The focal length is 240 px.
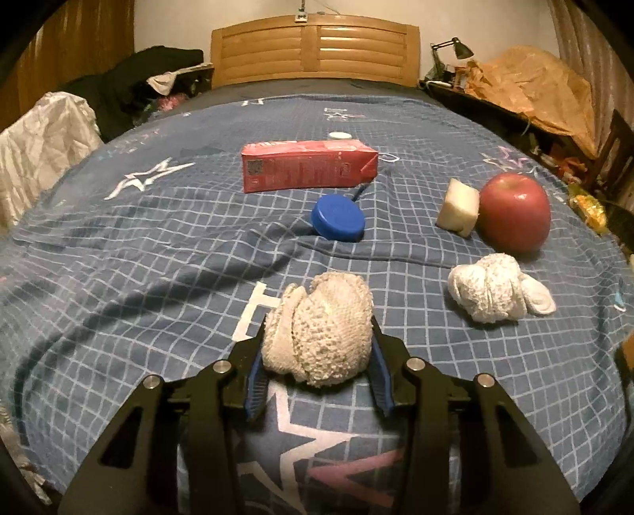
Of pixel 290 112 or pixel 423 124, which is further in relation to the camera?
pixel 290 112

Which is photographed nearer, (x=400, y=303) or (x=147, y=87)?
(x=400, y=303)

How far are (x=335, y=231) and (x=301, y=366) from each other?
4.04 inches

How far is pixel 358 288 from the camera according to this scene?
9.9cm

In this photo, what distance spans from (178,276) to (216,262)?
0.087 feet

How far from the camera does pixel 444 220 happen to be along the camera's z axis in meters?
0.185

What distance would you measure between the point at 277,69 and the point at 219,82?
0.453 m

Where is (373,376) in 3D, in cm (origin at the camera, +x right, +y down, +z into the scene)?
(2.1, 4.6, 8.9)

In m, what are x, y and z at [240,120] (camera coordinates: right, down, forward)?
(-0.185, -0.329, 0.478)

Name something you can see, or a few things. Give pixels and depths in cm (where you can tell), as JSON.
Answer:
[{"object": "white crumpled cloth", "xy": [491, 293], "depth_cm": 11.0}, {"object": "bed", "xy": [159, 246], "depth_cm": 16.1}, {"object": "cluttered shelf", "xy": [515, 115]}, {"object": "red carton", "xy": [309, 166], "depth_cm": 21.2}, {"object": "apple", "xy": [515, 214], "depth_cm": 14.6}, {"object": "balled-up beige knit cloth", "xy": [321, 329], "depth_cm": 8.3}]

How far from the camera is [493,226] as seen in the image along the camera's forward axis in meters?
0.167

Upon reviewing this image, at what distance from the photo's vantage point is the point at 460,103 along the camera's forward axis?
0.920 metres

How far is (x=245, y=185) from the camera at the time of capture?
0.211 metres

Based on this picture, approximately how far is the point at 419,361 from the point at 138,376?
130 mm

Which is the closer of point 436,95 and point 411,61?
point 436,95

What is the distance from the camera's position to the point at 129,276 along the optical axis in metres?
0.132

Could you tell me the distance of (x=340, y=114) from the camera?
50.9 centimetres

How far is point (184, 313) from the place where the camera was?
0.121 metres
